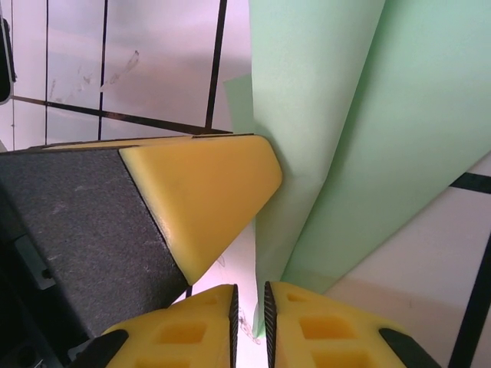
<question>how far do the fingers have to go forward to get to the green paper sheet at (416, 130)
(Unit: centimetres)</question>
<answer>0.8 centimetres</answer>
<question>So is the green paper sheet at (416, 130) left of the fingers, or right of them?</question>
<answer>right</answer>
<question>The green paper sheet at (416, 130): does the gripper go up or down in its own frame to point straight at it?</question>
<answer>up</answer>
